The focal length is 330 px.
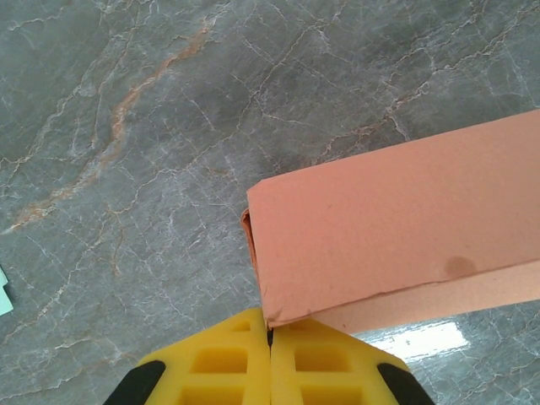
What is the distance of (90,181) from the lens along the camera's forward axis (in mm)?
197

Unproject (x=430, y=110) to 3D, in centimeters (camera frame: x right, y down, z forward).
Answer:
(9.2, -5.2, 18.5)

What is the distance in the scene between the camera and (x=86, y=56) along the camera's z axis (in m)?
0.191

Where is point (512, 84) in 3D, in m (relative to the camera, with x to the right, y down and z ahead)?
(0.136, -0.065, 0.182)

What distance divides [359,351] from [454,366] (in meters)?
0.173

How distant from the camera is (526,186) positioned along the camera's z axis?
0.270ft

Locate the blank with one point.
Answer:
(2, 291)

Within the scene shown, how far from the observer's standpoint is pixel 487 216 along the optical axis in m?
0.080

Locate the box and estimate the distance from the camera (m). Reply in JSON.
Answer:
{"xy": [397, 228], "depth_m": 0.082}

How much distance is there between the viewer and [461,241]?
0.254 feet

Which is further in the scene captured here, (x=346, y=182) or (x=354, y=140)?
(x=354, y=140)

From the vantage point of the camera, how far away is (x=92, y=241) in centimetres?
20.0

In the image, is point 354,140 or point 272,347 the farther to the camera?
point 354,140

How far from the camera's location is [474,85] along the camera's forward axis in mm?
183

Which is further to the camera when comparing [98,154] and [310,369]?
[98,154]

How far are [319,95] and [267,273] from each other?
13.5cm

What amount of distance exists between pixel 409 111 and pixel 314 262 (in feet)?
0.465

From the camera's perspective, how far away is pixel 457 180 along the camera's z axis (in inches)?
3.42

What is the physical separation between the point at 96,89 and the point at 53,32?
41 mm
